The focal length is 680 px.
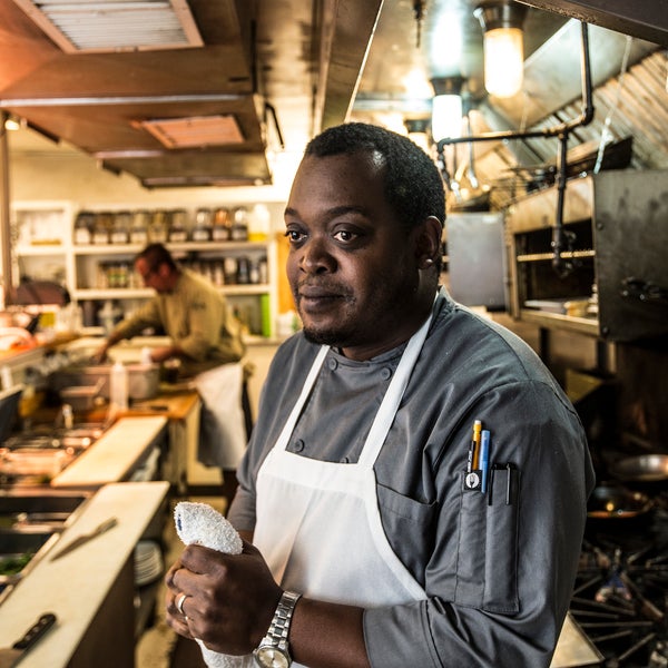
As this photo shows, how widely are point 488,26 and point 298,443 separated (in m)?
1.78

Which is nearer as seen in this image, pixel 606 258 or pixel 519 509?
pixel 519 509

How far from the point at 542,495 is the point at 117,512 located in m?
1.94

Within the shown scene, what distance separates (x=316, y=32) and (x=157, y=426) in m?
2.33

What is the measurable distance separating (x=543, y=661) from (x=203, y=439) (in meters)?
4.79

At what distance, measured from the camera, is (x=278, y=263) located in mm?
6977

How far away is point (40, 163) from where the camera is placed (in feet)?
23.2

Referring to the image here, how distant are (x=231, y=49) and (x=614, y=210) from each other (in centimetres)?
138

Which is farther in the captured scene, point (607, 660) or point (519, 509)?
point (607, 660)

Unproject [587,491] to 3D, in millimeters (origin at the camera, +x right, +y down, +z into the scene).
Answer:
(437, 272, 1166)

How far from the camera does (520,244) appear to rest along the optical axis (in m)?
3.57

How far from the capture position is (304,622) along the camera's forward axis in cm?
112

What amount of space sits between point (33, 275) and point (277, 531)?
6.52 meters

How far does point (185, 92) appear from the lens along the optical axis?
102 inches

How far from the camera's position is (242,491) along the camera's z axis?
64.4 inches

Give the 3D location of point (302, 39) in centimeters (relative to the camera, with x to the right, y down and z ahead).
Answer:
(-15, -137, 314)

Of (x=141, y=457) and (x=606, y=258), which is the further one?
(x=141, y=457)

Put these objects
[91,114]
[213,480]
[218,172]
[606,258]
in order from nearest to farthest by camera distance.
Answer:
1. [606,258]
2. [91,114]
3. [218,172]
4. [213,480]

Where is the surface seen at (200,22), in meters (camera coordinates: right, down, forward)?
(-0.37, -0.87, 1.89)

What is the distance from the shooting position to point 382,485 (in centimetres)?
121

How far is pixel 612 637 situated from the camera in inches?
67.7

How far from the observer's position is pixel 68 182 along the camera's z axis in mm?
7105

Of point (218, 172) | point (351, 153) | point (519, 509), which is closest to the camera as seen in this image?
point (519, 509)
